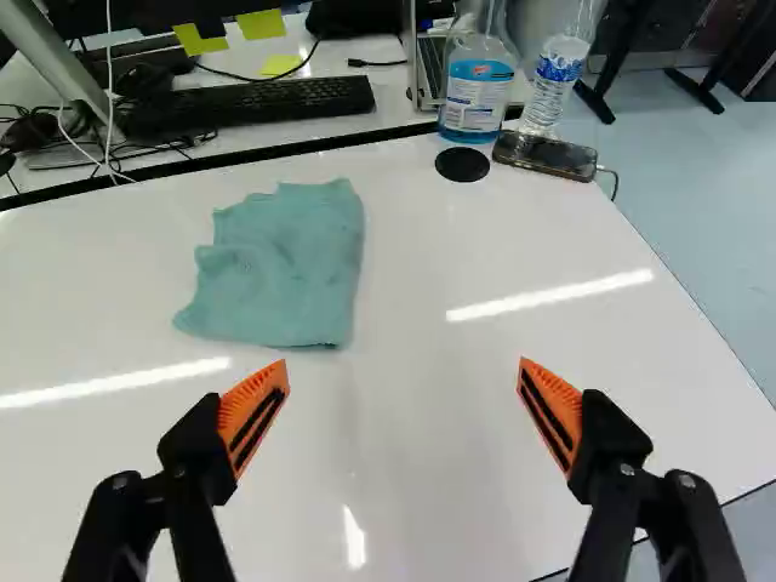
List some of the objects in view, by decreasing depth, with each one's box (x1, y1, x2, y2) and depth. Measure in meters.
- yellow sticky note: [259, 55, 302, 76]; 0.629 m
- yellow sticky note: [236, 8, 286, 40]; 0.499 m
- black keyboard: [119, 75, 375, 137]; 0.492 m
- black round disc: [435, 147, 490, 183]; 0.476 m
- black smartphone: [492, 130, 598, 182]; 0.470 m
- yellow sticky note: [172, 23, 229, 57]; 0.465 m
- clear plastic water bottle: [519, 34, 590, 136]; 0.397 m
- teal cloth: [173, 178, 364, 347]; 0.351 m

